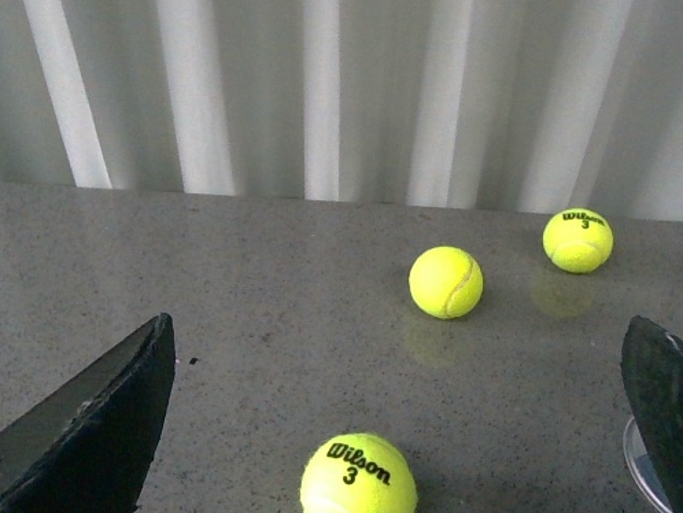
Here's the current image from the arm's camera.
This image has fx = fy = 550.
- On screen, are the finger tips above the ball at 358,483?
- Yes.
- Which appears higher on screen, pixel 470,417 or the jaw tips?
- The jaw tips are higher in the image.
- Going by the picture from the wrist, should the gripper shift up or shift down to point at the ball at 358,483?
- It has to go down to point at the ball at 358,483.
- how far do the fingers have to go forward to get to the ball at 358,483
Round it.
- 11 centimetres in the pointing direction.
